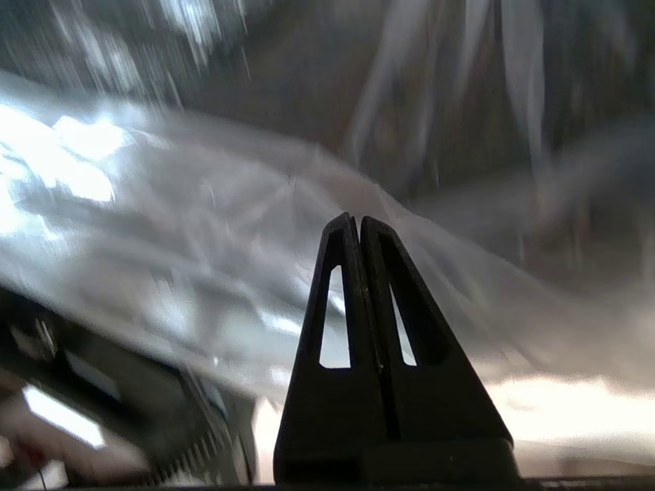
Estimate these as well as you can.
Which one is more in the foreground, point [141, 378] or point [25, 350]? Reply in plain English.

Point [25, 350] is nearer.

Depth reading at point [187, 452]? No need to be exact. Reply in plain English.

About 30cm.

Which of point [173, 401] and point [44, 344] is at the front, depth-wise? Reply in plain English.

Point [44, 344] is the nearer one.

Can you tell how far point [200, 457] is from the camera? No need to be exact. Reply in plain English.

About 30cm.

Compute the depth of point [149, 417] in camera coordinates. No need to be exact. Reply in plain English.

I'd say 33cm.

